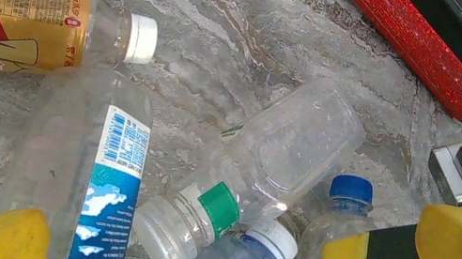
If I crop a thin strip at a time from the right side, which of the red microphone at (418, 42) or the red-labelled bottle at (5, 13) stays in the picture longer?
The red-labelled bottle
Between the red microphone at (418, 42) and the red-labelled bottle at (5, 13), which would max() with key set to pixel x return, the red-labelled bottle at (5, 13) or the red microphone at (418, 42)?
The red microphone
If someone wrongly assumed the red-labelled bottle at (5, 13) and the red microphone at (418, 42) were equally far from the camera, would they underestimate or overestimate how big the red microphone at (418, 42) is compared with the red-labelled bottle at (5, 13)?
Underestimate
